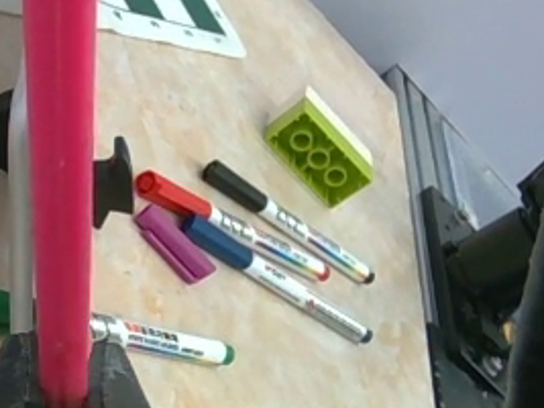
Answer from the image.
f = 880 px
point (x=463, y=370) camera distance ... 595 mm
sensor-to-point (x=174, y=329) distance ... 364 mm
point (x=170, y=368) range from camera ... 347 mm
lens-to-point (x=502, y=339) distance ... 653 mm
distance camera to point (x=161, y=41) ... 517 mm
